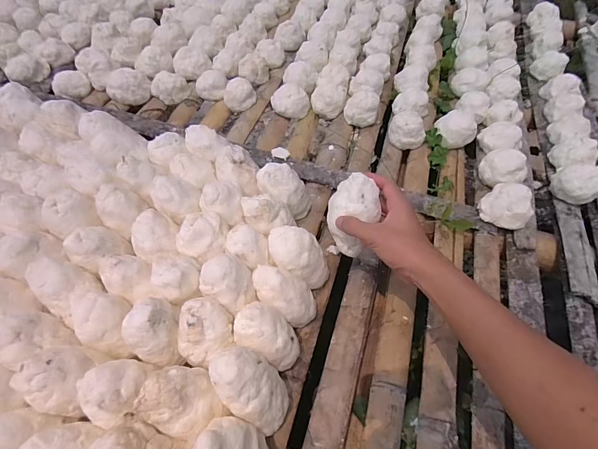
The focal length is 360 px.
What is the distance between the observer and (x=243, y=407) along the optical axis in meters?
0.373

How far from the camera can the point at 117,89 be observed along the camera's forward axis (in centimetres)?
75.5

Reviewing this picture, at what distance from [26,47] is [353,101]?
782 millimetres

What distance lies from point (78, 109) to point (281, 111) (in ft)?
1.233

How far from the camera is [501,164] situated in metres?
0.625

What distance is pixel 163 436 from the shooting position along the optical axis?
0.364 meters

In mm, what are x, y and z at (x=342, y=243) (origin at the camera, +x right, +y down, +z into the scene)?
(60, 25, 492)

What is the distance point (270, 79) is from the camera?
844mm

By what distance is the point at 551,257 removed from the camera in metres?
0.583

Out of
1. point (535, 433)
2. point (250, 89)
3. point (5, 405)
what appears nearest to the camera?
point (535, 433)

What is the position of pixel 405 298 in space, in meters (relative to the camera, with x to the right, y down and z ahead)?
(0.154, 0.108, 0.525)

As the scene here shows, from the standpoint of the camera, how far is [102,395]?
0.359 metres

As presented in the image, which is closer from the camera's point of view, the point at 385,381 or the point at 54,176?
the point at 385,381

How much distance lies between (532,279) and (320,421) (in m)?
0.374

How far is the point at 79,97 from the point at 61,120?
185 mm

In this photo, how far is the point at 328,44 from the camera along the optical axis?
34.09 inches

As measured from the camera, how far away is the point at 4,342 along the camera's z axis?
396 millimetres

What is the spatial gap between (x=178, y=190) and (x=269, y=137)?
0.876ft

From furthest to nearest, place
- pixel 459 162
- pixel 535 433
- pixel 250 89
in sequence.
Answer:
pixel 250 89, pixel 459 162, pixel 535 433

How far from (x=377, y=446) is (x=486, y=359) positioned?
0.178 metres

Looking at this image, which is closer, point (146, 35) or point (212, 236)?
point (212, 236)

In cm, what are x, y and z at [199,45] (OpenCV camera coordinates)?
(-23.4, -42.1, 85.2)

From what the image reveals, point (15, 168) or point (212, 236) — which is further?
point (15, 168)
